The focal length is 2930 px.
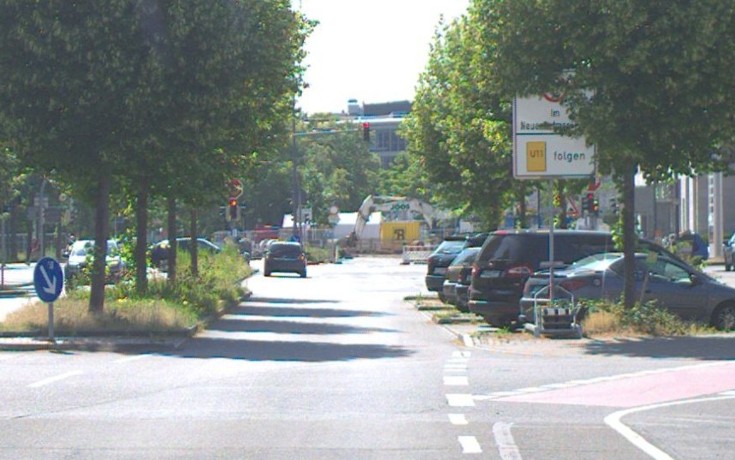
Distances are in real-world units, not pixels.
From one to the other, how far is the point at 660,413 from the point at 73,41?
1857cm

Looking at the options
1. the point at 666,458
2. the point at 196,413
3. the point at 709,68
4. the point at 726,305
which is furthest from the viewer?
the point at 726,305

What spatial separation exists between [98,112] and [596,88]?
7.38m

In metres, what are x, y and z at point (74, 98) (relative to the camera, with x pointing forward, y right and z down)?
(42.87, -4.29, -1.91)

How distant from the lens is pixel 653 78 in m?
42.9

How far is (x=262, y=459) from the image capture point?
64.3ft

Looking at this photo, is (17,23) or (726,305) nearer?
(17,23)

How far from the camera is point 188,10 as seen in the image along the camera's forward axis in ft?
140

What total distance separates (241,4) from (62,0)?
2.75 m

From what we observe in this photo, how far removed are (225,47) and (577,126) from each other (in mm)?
5467

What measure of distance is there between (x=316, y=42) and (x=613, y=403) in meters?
17.9

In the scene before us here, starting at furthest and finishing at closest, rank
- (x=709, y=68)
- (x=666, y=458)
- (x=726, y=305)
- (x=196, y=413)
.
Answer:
(x=726, y=305) > (x=709, y=68) > (x=196, y=413) > (x=666, y=458)

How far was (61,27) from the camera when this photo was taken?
141ft

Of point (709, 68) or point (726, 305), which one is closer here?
point (709, 68)

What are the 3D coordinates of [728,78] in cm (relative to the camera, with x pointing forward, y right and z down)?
(4292, 526, -219)

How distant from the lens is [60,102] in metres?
43.0

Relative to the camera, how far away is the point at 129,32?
138 feet

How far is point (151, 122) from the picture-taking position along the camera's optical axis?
140 ft

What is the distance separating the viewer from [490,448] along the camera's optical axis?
20.5m

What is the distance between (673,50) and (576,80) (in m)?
3.75

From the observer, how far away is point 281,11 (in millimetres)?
42443

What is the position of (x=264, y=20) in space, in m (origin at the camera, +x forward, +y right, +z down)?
(42.40, -1.48, -3.01)
